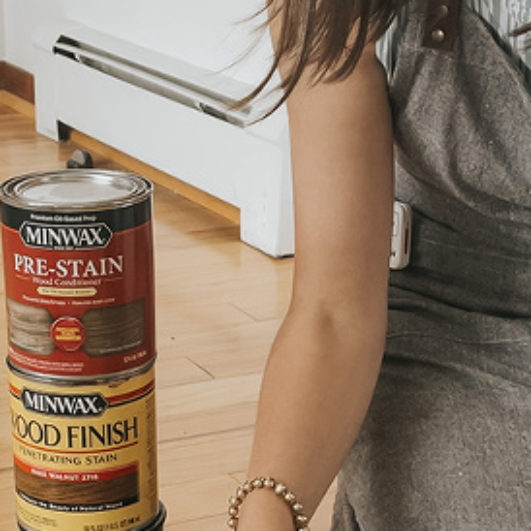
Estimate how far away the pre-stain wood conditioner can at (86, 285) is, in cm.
102.5
